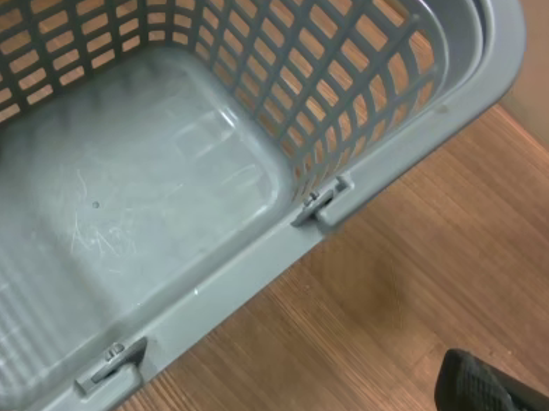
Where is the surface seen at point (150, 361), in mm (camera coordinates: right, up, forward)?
(-44, -56, 157)

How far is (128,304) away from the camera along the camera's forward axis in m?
0.397

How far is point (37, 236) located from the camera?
39.0cm

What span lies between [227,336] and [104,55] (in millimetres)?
300

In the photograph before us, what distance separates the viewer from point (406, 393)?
0.455 metres

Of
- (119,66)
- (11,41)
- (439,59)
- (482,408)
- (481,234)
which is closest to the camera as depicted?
(482,408)

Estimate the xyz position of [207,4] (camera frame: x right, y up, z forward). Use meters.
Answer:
(-0.062, 0.184, 0.414)

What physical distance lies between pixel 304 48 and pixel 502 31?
156 mm

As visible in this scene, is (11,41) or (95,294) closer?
(11,41)

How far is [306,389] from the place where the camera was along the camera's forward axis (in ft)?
1.417

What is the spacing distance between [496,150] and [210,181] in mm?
354

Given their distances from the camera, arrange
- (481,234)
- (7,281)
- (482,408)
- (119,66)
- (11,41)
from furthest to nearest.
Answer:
(481,234)
(119,66)
(7,281)
(11,41)
(482,408)

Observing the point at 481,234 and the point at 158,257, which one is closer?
the point at 158,257

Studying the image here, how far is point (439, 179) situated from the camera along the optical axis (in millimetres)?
548

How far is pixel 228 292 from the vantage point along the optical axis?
0.172m

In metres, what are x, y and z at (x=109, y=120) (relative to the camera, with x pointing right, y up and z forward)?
(-0.165, 0.085, 0.439)

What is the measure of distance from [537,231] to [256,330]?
1.131 ft

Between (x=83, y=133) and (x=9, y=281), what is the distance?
0.157 metres

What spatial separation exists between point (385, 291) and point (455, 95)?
0.303 meters

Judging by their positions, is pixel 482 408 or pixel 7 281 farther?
pixel 7 281

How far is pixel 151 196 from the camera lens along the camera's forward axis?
429 mm

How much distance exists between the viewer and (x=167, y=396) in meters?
0.398

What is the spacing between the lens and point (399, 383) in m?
0.457
